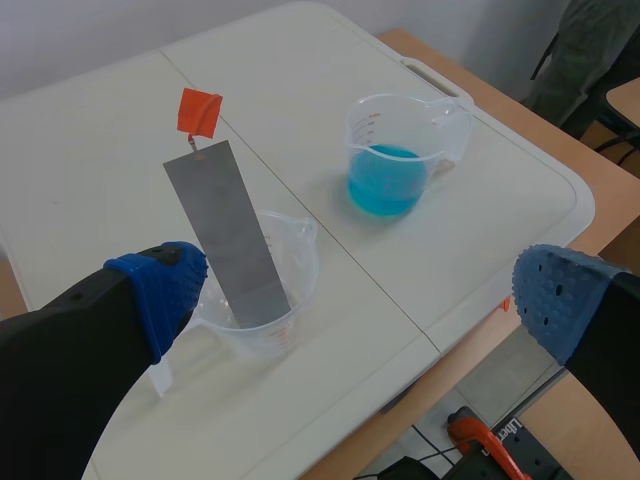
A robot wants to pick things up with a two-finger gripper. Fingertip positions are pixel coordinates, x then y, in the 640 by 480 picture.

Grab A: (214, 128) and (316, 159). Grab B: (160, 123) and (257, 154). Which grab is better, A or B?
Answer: B

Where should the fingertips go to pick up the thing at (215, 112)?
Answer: [[149, 150], [260, 128]]

